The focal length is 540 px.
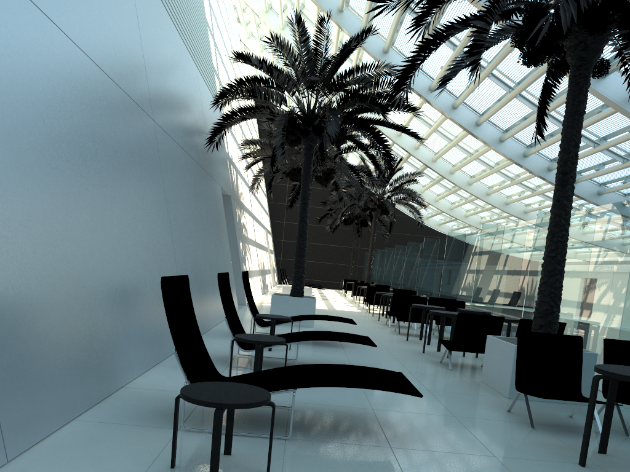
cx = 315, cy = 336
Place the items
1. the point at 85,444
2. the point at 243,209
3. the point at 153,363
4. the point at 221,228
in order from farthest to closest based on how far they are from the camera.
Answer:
1. the point at 243,209
2. the point at 221,228
3. the point at 153,363
4. the point at 85,444

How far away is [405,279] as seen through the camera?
2038 cm

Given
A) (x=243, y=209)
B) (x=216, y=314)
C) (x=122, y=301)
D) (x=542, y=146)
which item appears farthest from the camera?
(x=243, y=209)

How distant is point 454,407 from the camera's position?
5.69 m

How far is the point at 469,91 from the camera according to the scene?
16.0 meters

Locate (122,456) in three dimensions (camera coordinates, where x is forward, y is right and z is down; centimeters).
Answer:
(347, -124, 78)

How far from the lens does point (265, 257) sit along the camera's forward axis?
27.2m

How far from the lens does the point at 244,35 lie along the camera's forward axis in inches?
1129

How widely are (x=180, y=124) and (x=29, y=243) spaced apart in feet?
22.0

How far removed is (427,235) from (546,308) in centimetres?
3105

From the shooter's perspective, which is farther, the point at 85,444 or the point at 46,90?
the point at 46,90

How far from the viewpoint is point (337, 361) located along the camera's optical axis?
7.85 metres

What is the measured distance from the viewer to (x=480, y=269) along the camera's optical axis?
11.9 m

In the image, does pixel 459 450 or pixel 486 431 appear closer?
pixel 459 450

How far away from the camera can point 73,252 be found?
14.6 feet

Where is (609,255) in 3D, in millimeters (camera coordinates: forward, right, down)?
(7606, 4175, -1132)

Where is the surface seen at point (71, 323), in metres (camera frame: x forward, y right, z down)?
(4.26, -1.93, -0.10)

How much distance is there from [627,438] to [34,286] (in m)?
5.30

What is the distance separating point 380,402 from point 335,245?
3185cm

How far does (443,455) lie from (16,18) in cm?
458

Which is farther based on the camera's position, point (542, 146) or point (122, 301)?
point (542, 146)

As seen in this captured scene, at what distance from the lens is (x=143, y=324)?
6069mm

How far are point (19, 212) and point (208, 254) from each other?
7.26 metres
